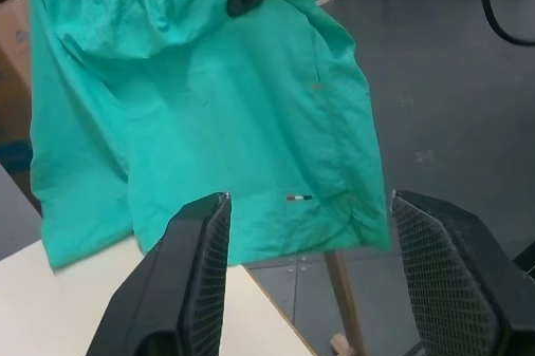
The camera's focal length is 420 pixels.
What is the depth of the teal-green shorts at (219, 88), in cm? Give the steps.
Physical span ~ 29.6 cm
Edge pixels: (33, 97), (365, 82)
Span in the image = sqrt((365 - 33)**2 + (97 - 82)**2) = 332 px
Depth = focal length * physical span / span in the image = 420 * 29.6 / 332 = 37.4 cm
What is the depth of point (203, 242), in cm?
7.5
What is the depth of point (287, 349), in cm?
27.2
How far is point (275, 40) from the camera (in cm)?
33.6
